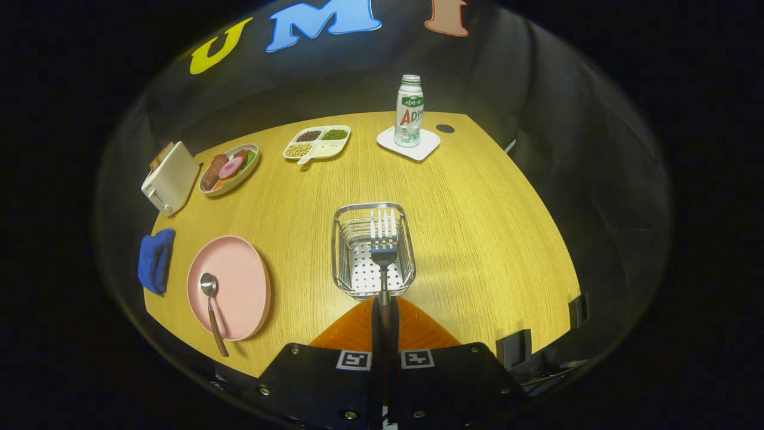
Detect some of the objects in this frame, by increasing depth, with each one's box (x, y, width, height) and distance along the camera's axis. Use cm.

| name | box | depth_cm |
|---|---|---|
| pink plate | [187, 235, 84, 106] | 21.8 |
| metal wire basket | [331, 202, 84, 98] | 24.8 |
| white bottle | [394, 75, 30, 72] | 31.2 |
| pink donut | [218, 157, 26, 22] | 37.5 |
| white divided plate | [282, 125, 69, 35] | 42.1 |
| white divided plate | [377, 126, 63, 35] | 43.8 |

